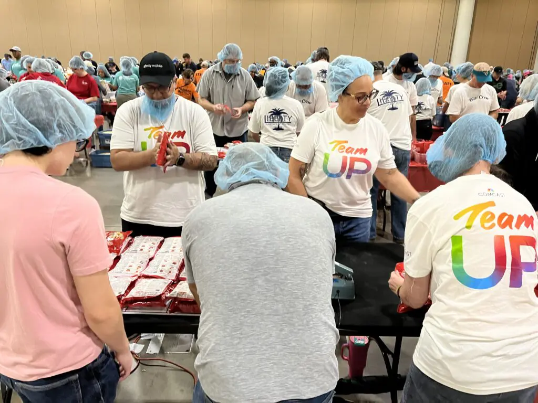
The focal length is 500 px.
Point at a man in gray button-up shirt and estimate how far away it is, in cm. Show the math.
Location: (227, 101)
Opposite edges: (211, 195), (232, 43)
Size in the image = sqrt((232 - 211)^2 + (195 - 43)^2) = 153 px
Actual size ≈ 120.7 cm
Depth = focal length * actual size / size in the image = 500 * 120.7 / 153 = 394.4 cm
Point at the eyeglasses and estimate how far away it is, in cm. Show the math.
Location: (364, 96)
Opposite edges: (344, 94), (379, 93)
Size in the image = sqrt((379 - 344)^2 + (94 - 93)^2) = 35 px
Actual size ≈ 15.0 cm
Depth = focal length * actual size / size in the image = 500 * 15.0 / 35 = 214.3 cm
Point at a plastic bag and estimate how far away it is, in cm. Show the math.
Location: (401, 305)
Opposite edges: (397, 263), (412, 310)
Size in the image = sqrt((412 - 397)^2 + (310 - 263)^2) = 49 px
Actual size ≈ 17.6 cm
Depth = focal length * actual size / size in the image = 500 * 17.6 / 49 = 179.6 cm
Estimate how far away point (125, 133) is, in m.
2.21
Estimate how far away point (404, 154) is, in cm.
348.8
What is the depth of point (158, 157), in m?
2.12
